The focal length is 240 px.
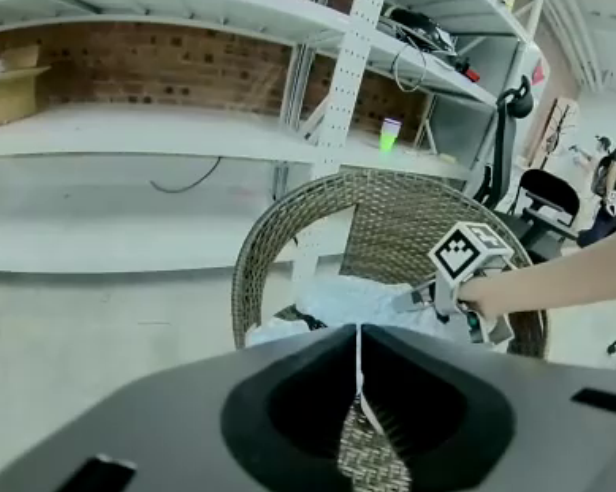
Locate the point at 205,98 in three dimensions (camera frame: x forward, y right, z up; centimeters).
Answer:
(106.3, -55.4, 72.5)

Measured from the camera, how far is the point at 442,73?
0.68 m

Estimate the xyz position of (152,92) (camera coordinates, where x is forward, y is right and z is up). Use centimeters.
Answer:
(95.9, -79.8, 71.2)

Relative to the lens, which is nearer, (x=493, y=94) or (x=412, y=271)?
(x=412, y=271)

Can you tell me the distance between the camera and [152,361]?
28.08 inches

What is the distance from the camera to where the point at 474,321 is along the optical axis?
25.8 cm

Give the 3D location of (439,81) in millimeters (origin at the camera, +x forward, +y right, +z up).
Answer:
(811, 576, 743)

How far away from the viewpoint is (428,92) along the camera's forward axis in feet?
4.26

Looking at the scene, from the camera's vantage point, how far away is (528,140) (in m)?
2.09

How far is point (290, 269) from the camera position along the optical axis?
1.15 metres

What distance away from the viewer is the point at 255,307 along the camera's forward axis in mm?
421

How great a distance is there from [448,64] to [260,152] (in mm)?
803

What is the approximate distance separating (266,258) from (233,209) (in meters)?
0.81

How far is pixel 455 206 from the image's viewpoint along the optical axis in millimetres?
445

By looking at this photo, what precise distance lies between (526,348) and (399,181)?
0.41 meters

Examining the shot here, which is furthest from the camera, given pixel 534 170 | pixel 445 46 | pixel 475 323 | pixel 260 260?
pixel 534 170

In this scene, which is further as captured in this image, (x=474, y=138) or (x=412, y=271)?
(x=474, y=138)

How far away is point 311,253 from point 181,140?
65.2 centimetres

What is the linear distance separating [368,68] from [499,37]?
0.85 meters

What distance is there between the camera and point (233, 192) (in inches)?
50.99

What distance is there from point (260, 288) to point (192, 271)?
74.9 cm

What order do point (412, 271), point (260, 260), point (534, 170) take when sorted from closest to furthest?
point (260, 260) < point (412, 271) < point (534, 170)
